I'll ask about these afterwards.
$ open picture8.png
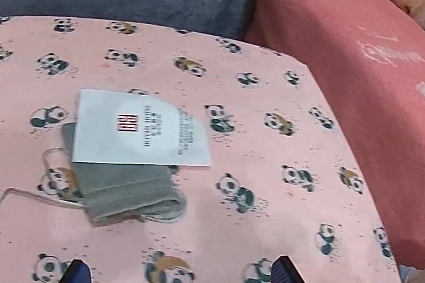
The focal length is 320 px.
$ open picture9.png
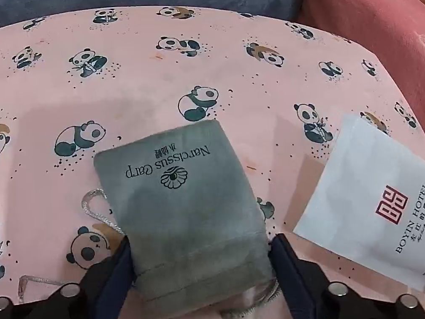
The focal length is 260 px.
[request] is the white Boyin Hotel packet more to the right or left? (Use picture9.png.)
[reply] right
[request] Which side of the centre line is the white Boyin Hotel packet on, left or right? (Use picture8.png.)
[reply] left
